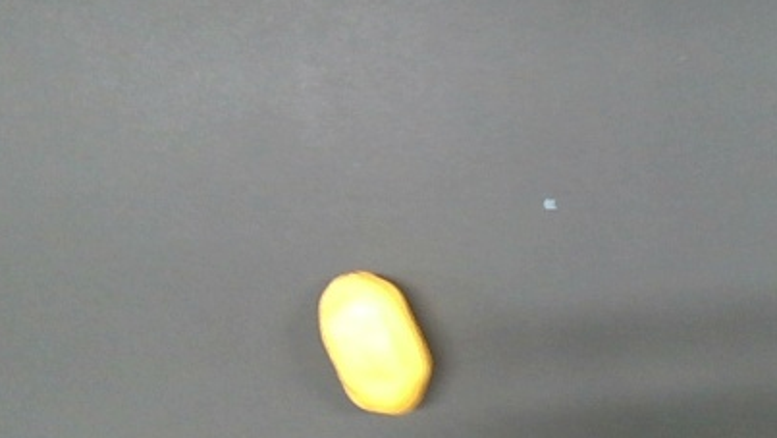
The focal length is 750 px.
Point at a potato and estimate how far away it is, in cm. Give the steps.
Position in the image: (375, 346)
Edges: (343, 274), (408, 414)
Span in pixels = sqrt((408 - 343)**2 + (414 - 274)**2) = 154 px
Physical span ~ 9.5 cm
Distance = focal length * physical span / span in pixels = 750 * 9.5 / 154 = 46.3 cm
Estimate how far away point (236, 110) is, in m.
0.478
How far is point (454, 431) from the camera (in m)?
0.507
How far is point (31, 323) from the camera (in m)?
0.504
